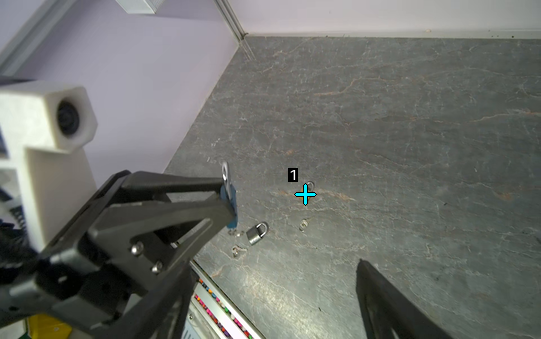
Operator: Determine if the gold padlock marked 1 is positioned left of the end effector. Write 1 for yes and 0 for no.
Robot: 0
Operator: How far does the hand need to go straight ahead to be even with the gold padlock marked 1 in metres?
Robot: 0.286
